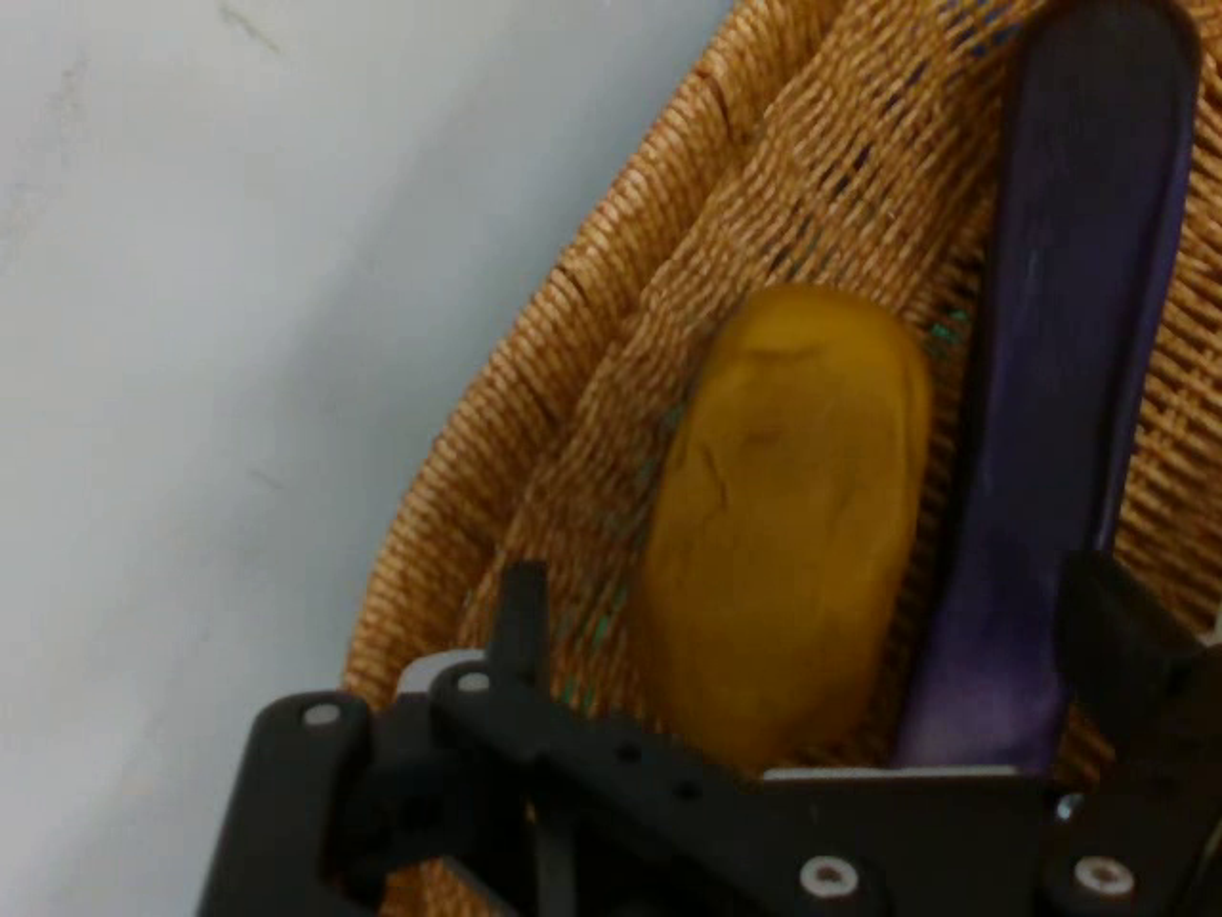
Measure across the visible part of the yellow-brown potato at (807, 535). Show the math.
Real size ≈ 4.7 cm
Opposite edges: (656, 496), (907, 561)
Size in the image = √((907 - 656)² + (561 - 496)²) = 259 px
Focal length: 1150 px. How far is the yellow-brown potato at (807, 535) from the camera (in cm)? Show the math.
Distance = focal length × real size / size in the image = 1150 × 4.7 / 259 = 20.9 cm
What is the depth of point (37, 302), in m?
0.225
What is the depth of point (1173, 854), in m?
0.096
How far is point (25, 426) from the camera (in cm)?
23.3
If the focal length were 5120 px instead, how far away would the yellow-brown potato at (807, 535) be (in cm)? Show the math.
Distance = focal length × real size / size in the image = 5120 × 4.7 / 259 = 92.9 cm
